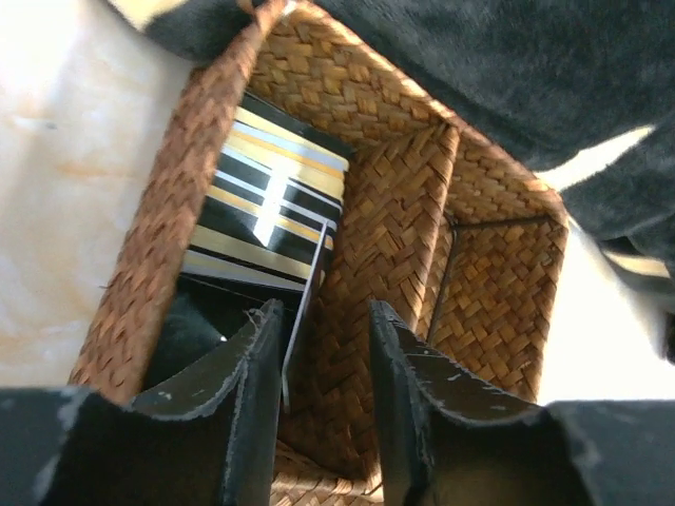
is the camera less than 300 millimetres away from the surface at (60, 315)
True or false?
true

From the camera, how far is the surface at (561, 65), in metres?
Close to 0.175 metres.

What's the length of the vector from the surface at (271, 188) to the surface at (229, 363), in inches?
It's about 5.0 inches.

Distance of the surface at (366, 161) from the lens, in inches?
Estimated at 9.1 inches.

